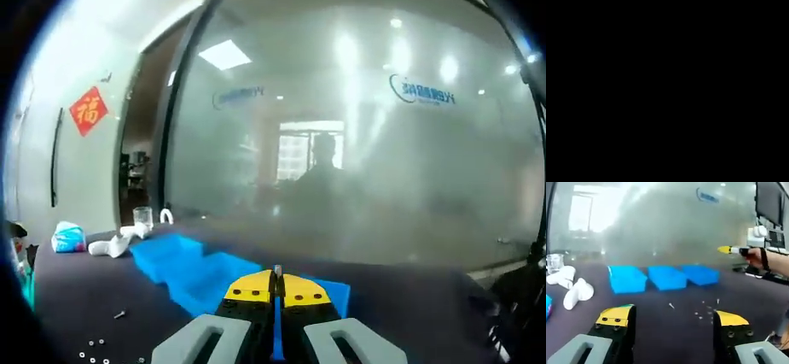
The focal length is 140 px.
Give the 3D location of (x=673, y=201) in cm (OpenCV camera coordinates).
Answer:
(3.5, -45.1, 77.2)

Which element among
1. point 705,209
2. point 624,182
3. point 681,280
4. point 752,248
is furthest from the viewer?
point 705,209

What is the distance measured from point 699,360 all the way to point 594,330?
0.672 feet

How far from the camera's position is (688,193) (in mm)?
797

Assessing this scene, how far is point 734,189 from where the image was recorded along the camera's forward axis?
96.2cm

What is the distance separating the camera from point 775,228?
3.512ft

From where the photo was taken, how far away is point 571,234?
0.58 m

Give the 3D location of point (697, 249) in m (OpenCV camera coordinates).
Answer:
(0.216, -0.167, 0.938)

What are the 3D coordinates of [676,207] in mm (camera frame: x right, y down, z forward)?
(56, -419, 792)

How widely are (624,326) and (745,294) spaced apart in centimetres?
57.3

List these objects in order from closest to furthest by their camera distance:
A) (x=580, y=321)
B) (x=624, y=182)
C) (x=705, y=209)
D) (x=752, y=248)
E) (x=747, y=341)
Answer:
(x=747, y=341), (x=580, y=321), (x=752, y=248), (x=624, y=182), (x=705, y=209)

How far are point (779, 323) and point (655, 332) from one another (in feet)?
1.12

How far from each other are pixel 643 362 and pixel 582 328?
160mm

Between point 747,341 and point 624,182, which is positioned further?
point 624,182

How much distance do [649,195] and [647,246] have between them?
315 millimetres

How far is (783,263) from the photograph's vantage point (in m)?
0.33

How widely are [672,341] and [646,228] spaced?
2.129 feet

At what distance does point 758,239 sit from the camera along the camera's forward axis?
0.39 m

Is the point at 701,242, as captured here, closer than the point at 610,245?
No

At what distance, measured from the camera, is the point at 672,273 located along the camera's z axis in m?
0.62

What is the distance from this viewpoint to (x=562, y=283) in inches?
15.14

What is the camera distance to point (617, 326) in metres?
0.08

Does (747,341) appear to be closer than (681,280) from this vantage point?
Yes
